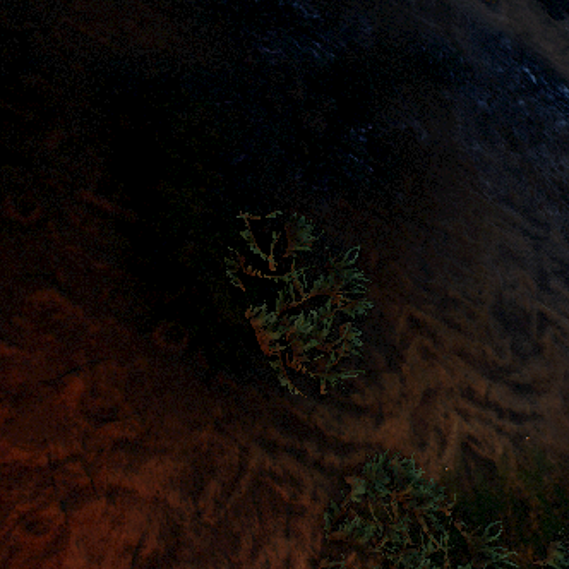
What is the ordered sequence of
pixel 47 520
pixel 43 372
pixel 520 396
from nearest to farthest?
pixel 47 520 → pixel 43 372 → pixel 520 396

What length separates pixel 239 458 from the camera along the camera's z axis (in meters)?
2.69

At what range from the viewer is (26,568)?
2020 millimetres

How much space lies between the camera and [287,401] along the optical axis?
9.74 feet

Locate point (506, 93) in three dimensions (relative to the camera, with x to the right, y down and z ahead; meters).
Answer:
(2.49, -2.24, 6.52)

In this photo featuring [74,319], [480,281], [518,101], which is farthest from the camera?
[518,101]

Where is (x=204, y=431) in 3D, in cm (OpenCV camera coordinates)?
(-39, 67, 265)

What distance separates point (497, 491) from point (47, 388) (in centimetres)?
255

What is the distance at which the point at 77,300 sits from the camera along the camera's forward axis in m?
2.54

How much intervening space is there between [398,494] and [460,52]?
17.2ft

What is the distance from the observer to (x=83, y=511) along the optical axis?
86.9 inches

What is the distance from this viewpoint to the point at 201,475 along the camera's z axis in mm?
2562

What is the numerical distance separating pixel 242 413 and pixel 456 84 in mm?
4637

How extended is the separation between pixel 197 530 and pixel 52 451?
27.5 inches

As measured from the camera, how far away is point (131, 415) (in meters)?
2.46

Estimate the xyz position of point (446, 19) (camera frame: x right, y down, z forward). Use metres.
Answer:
(1.94, -3.27, 6.70)

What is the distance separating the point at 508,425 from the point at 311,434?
1.46 m

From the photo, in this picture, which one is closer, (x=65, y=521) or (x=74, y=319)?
(x=65, y=521)

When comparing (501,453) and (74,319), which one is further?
(501,453)

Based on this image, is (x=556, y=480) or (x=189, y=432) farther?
(x=556, y=480)

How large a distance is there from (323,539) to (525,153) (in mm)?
4693

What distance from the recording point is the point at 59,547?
2.11m

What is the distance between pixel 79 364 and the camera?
243 centimetres
